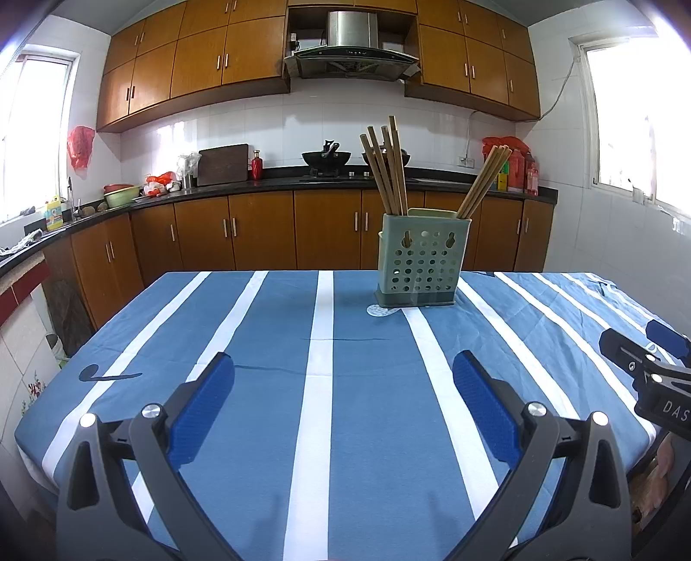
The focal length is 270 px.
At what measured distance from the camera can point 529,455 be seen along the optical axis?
0.046m

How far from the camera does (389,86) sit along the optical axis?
160.9 centimetres

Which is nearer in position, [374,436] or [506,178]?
[374,436]

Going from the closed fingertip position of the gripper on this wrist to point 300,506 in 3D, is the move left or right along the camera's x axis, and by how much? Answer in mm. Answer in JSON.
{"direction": "left", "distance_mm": 31}

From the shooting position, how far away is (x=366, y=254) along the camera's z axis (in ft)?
5.076

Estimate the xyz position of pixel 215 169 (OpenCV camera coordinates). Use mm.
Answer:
(-968, -836, 1685)

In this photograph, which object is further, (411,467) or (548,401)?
(548,401)

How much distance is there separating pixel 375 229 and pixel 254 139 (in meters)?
1.157

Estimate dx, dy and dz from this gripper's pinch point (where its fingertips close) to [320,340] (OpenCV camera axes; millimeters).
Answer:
(-30, 37, 187)

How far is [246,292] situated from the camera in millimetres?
433

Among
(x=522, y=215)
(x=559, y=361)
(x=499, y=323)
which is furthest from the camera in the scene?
(x=522, y=215)

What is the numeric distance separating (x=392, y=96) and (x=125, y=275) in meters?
2.268

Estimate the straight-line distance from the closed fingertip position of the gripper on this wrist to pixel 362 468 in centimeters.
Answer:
11.3

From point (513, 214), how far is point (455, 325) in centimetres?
162.6

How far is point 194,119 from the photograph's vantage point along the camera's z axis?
1.552 metres

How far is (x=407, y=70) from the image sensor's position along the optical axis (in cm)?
135.0

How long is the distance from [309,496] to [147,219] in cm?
177.7

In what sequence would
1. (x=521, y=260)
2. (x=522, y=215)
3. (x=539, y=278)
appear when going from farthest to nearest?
(x=521, y=260)
(x=522, y=215)
(x=539, y=278)

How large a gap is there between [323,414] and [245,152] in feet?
6.362

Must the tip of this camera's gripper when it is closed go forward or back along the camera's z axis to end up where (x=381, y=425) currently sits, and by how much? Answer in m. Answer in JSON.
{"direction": "forward", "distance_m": 0.073}

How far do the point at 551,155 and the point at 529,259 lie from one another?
87.8 centimetres

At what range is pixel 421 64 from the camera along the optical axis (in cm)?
126.3

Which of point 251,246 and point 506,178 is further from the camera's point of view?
point 506,178

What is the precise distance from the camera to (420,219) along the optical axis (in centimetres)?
34.0

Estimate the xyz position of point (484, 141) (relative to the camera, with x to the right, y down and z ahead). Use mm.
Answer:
(1176, -1180, 1785)

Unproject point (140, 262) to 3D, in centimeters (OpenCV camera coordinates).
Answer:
(-139.4, -13.4, 140.8)

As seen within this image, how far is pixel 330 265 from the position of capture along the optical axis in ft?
5.101
